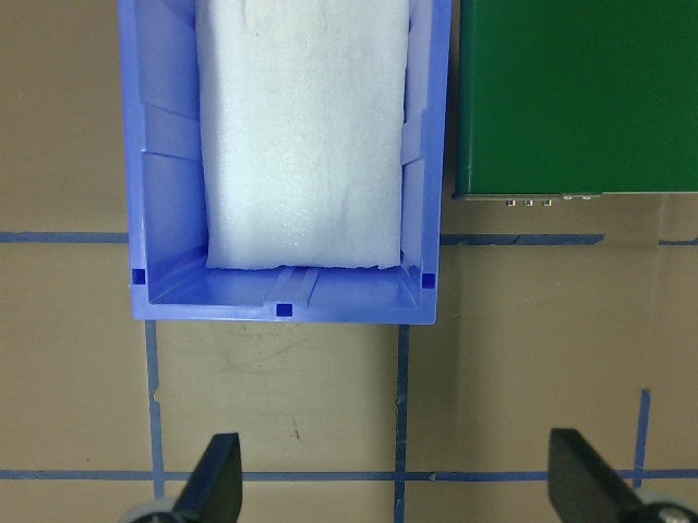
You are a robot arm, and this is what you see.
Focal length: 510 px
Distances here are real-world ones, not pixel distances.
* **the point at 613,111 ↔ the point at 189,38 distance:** 13.0 in
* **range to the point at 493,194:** 15.3 in
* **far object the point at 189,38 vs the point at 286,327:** the point at 286,327
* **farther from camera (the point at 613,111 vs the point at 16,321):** the point at 16,321
